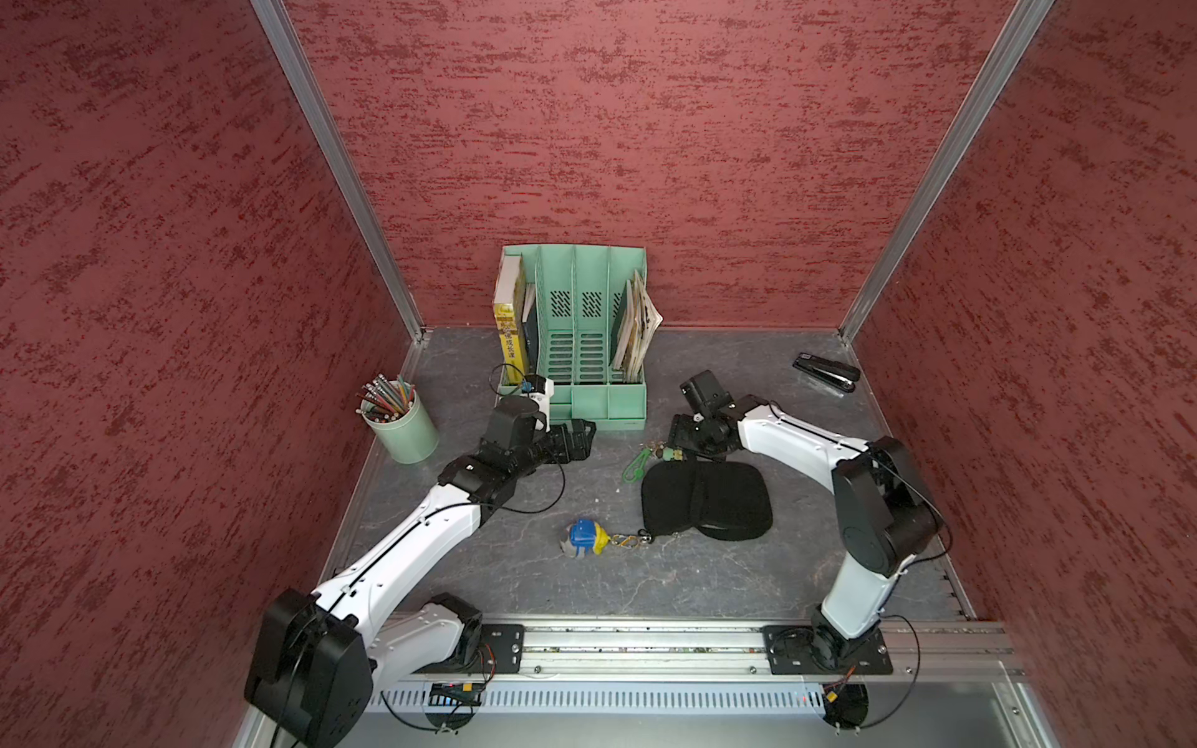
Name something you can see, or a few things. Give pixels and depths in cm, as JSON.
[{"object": "leaning paper booklets", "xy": [642, 320], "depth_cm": 94.9}, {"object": "green pencil cup", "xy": [398, 420], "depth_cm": 86.0}, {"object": "black stapler", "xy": [846, 376], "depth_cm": 109.1}, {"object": "colored pencils bundle", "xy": [382, 400], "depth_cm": 91.0}]
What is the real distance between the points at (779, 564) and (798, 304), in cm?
67.8
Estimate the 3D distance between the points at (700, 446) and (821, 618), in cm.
31.6
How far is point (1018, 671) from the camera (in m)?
0.755
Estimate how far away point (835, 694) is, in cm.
72.3
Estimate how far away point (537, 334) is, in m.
1.053
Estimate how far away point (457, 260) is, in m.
1.098
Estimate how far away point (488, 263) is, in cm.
108.3
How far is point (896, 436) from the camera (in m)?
1.076
